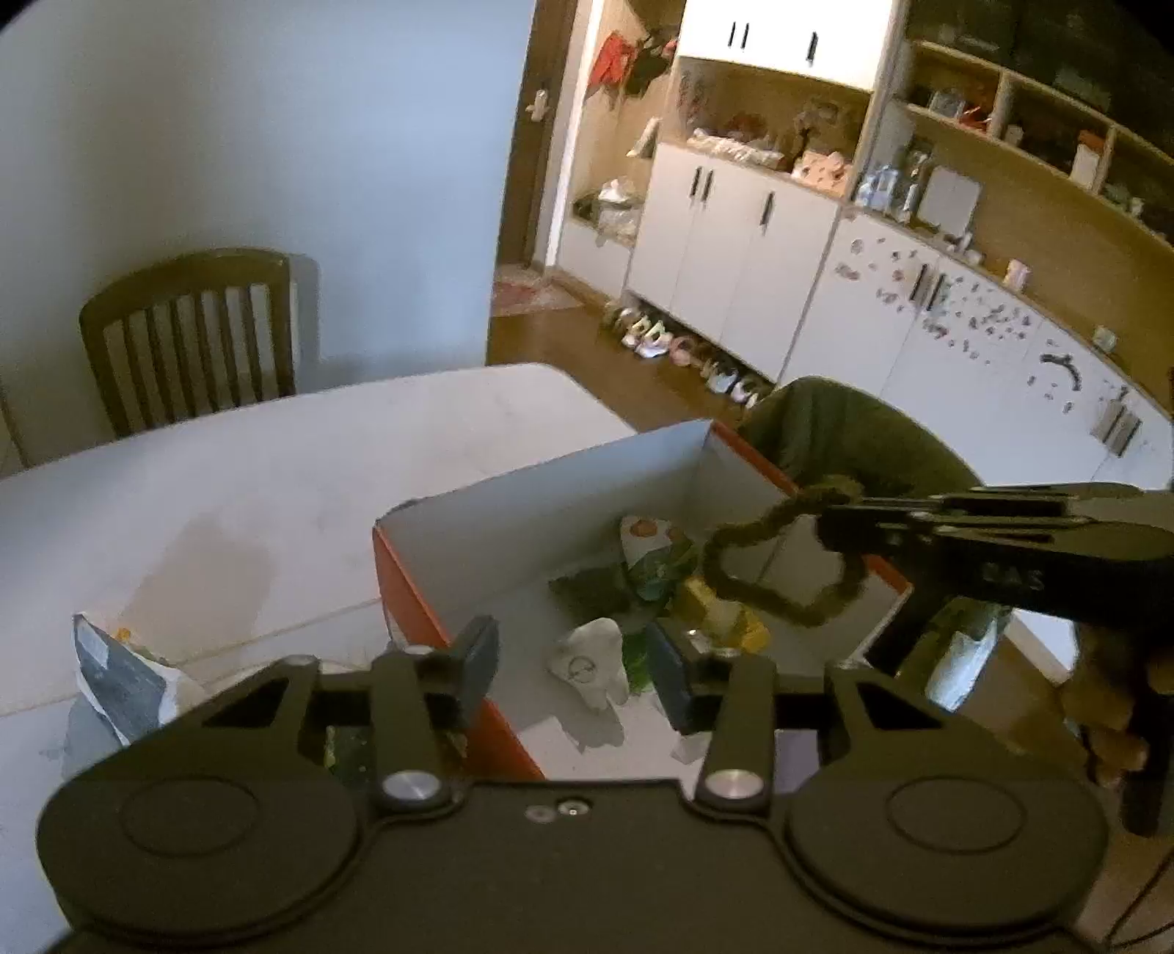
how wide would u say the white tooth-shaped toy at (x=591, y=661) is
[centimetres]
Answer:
5.5 centimetres.
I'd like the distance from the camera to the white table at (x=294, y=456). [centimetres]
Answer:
47.0 centimetres.
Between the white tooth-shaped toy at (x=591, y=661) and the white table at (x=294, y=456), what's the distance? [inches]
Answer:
13.4 inches.
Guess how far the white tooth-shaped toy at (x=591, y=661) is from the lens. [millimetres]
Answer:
333 millimetres.
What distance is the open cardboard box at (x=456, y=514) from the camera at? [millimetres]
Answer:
323 millimetres.
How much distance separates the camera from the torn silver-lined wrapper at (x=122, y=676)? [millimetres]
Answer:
229 millimetres.
